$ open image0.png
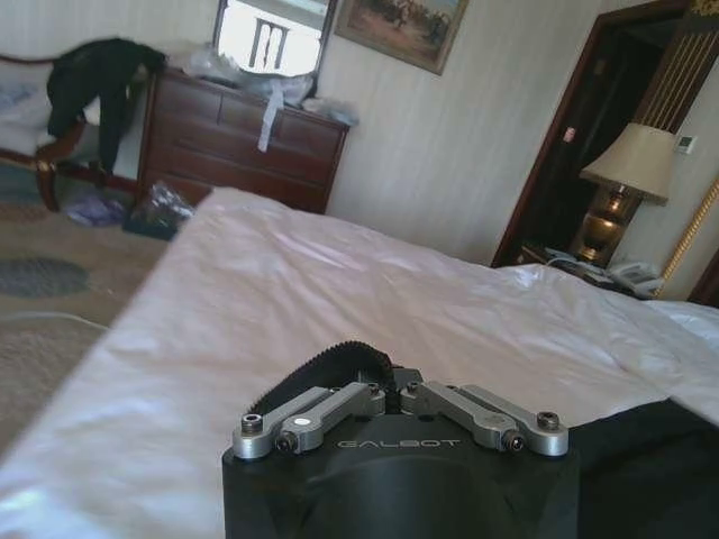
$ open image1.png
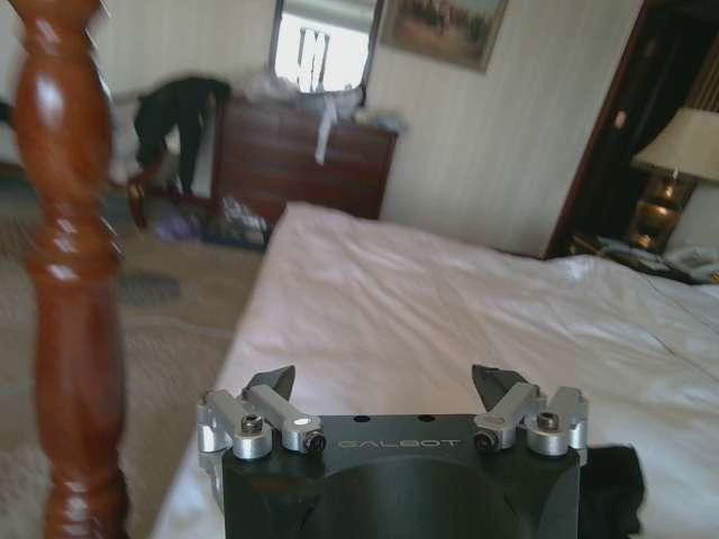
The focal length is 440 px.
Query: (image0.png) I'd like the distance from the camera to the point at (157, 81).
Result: 2.51m
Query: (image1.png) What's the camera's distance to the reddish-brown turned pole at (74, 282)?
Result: 0.45m
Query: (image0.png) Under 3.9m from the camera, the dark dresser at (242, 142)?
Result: yes
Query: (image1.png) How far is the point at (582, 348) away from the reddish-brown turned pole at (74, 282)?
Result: 1.03m
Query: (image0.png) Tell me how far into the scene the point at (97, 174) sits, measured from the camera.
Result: 2.75m
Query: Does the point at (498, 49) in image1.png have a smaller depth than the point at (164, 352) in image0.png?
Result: no
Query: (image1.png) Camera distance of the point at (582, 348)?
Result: 1.05m
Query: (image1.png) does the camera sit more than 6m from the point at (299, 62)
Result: no
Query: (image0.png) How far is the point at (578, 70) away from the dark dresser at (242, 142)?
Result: 2.50m
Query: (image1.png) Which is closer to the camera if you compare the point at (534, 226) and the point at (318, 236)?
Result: the point at (318, 236)
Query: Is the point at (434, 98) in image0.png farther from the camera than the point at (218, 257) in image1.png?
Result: yes
